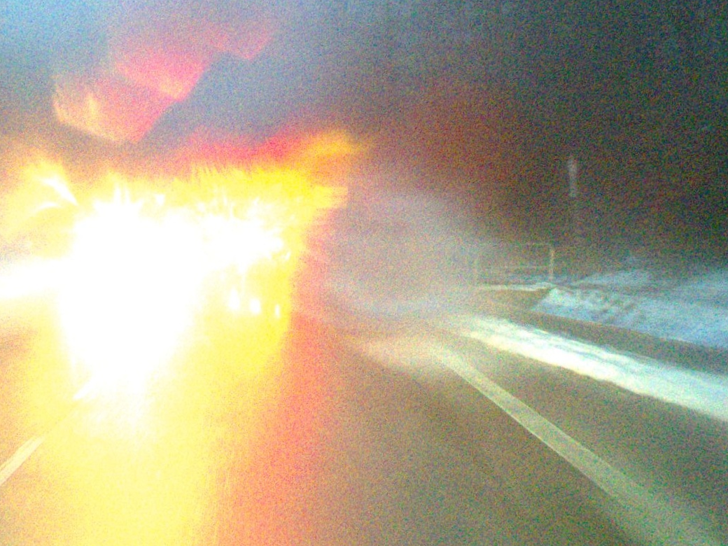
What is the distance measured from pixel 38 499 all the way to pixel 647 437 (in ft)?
15.3

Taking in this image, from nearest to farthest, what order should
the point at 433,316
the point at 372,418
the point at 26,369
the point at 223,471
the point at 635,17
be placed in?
the point at 223,471
the point at 372,418
the point at 26,369
the point at 433,316
the point at 635,17

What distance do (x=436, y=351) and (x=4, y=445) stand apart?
750 centimetres

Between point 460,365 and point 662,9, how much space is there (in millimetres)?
13174

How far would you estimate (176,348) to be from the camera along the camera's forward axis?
14.7 m

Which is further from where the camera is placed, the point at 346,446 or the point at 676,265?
the point at 676,265

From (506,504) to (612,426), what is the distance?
2.98m

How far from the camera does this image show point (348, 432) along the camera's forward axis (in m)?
8.78

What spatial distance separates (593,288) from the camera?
2433 centimetres

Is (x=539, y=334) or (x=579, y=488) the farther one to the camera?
(x=539, y=334)

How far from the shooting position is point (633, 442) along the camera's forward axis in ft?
28.3

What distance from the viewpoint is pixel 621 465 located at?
307 inches

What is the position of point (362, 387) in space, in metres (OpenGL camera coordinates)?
(-0.02, -1.07, -11.20)

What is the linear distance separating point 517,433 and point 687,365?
159 inches

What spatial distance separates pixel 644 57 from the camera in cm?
2686

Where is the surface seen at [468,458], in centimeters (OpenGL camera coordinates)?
(70, -120, -781)

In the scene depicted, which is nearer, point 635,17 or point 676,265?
point 676,265

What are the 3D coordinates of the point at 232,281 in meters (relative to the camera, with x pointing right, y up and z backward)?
(-3.84, -0.24, -32.73)

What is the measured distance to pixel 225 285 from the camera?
3277 centimetres

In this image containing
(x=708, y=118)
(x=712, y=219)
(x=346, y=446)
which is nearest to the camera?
(x=346, y=446)

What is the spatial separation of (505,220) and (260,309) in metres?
8.23

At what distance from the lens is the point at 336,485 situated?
6921 mm

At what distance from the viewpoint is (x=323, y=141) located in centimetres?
7251
